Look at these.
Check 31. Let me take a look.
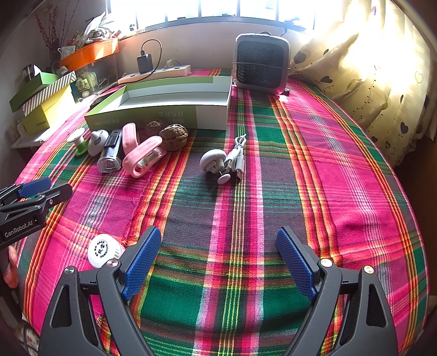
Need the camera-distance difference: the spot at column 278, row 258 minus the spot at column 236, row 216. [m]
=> About -0.023 m.
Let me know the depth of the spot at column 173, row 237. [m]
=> About 0.119 m.
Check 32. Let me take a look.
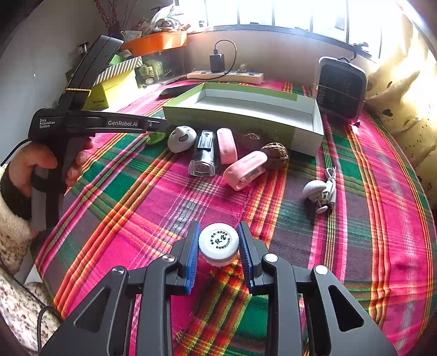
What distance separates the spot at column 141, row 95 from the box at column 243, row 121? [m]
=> About 0.430 m.
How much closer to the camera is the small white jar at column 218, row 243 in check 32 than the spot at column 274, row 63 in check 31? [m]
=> 0.148 m.
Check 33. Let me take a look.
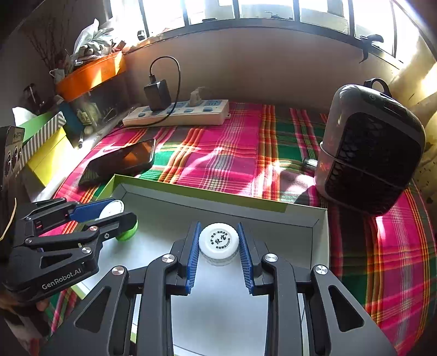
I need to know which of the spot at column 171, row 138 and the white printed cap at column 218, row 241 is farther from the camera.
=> The spot at column 171, row 138.
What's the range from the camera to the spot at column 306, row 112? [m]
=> About 0.321 m.
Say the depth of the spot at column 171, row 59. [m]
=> About 0.367 m.
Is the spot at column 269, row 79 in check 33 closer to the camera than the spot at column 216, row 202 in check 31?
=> No.
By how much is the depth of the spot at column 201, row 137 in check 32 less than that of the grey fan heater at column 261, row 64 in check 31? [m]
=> 0.068 m.
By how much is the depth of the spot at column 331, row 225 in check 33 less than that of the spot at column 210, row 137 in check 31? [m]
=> 0.049 m.
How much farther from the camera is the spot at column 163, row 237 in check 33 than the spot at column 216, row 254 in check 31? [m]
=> 0.053 m.
